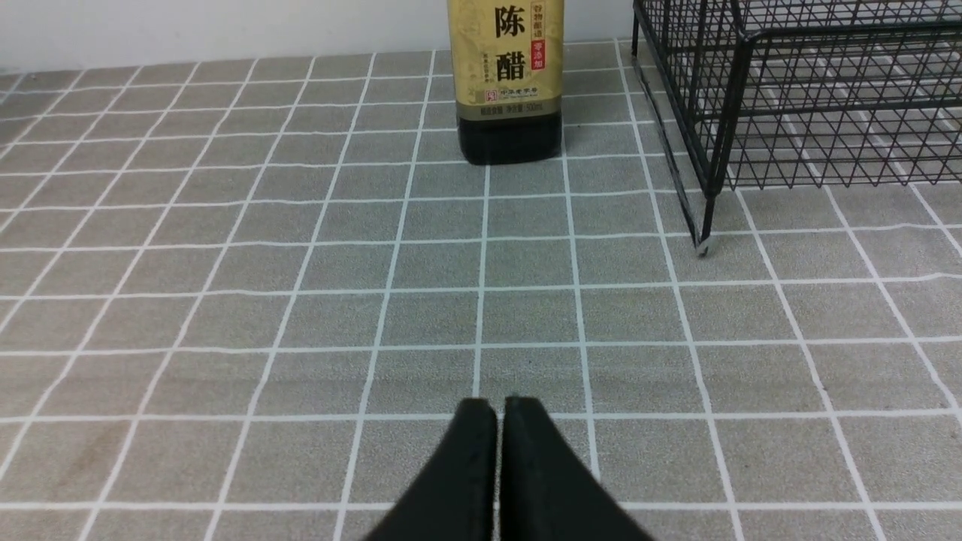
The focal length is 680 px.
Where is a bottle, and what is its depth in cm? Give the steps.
Position in the image: (506, 31)
Edges: (454, 82), (561, 82)
Apparent span = 561 - 454 = 107 px
Physical span ≈ 6.1 cm
Depth = focal length * physical span / apparent span = 680 * 6.1 / 107 = 38.8 cm
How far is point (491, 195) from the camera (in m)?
0.399
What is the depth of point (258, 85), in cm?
51.9
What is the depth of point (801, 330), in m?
0.309
